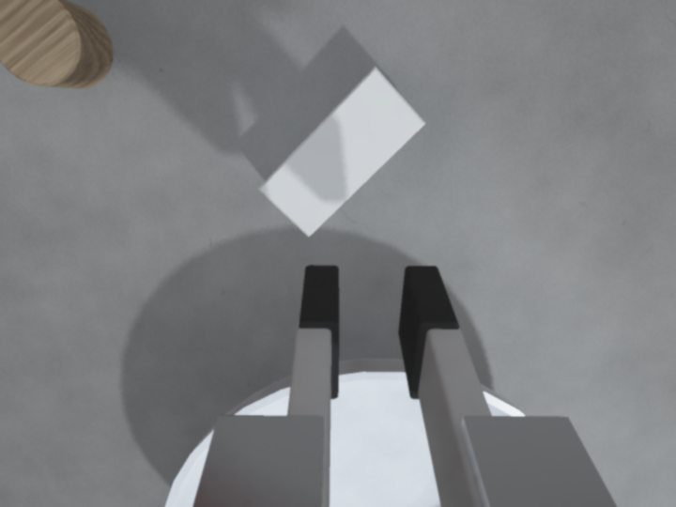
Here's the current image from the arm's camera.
Calculate the distance from the cylinder at pixel (53, 43) to the block at pixel (342, 152). Reply in plain English. About 3.8 inches, straight-line.
What's nearer the camera in this picture, the surface at (201, 363) or the cylinder at pixel (53, 43)? Reply in plain English. The nearer one is the cylinder at pixel (53, 43).
How long would a straight line from the surface at (120, 92) to the surface at (115, 52) be? Reply in plain English. ~0.5 inches
Camera-to-block at pixel (342, 152) range? Reply in plain English. I'd say 6.0 inches.
Measure how far the surface at (201, 363) and the surface at (38, 278) are from each other. Reply in plain English. The distance is about 3.0 inches.
